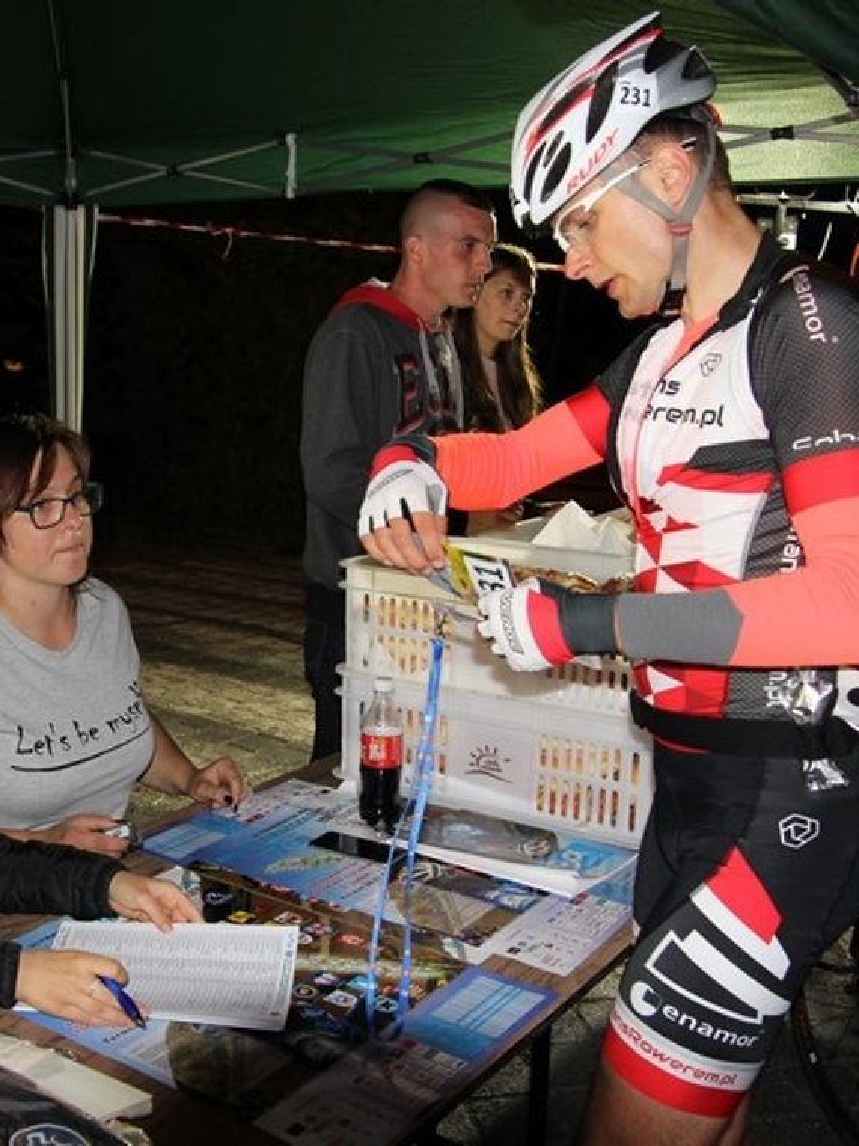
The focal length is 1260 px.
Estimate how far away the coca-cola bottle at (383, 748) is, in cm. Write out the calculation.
Opposite edges: (383, 679), (379, 831)
Physical size ≈ 31.6 cm
Apparent size = sqrt((383 - 379)^2 + (831 - 679)^2) = 152 px
Depth = focal length * physical size / apparent size = 1260 * 31.6 / 152 = 261.9 cm
